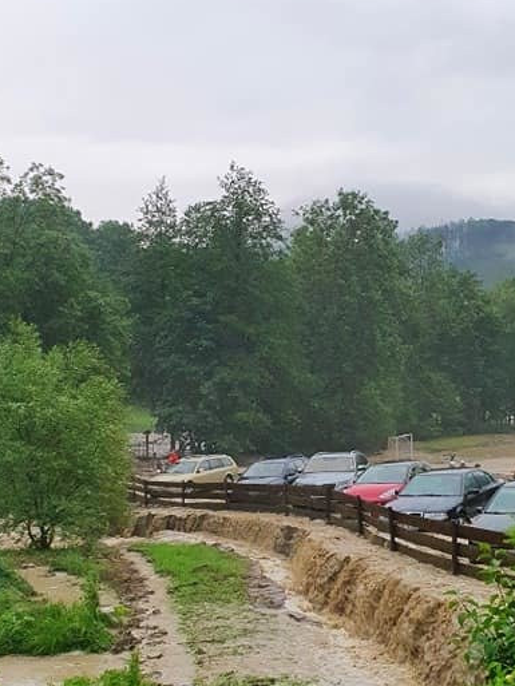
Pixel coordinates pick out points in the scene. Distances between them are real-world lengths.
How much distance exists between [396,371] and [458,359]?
49.5ft

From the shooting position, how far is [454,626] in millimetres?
12400

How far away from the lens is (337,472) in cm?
2810

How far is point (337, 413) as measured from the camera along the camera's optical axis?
56795 millimetres

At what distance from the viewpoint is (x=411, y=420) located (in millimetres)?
69435

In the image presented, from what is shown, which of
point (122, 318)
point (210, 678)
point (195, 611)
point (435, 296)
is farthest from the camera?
point (435, 296)

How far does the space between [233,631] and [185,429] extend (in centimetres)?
3430

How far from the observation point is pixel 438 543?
52.4 ft

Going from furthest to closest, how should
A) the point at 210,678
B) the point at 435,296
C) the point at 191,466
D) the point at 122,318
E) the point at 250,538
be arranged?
the point at 435,296 → the point at 122,318 → the point at 191,466 → the point at 250,538 → the point at 210,678

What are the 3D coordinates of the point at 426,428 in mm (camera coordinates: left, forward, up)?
(-13606, 71408, -6931)

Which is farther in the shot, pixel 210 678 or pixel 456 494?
pixel 456 494

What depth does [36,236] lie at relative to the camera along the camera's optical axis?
4504cm

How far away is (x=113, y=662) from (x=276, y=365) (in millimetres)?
37723

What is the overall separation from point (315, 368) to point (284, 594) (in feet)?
129

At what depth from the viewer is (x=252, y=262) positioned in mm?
51248

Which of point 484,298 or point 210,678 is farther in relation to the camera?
point 484,298

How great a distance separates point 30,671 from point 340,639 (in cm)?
512

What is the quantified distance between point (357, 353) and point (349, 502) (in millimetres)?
36175

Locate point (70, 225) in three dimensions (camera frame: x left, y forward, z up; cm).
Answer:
(1084, 5275, 671)

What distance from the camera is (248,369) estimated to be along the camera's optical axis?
48.9m

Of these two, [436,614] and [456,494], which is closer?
[436,614]

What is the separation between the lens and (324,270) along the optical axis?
57890mm

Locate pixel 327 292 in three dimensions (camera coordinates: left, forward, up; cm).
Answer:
(-445, 5769, 317)
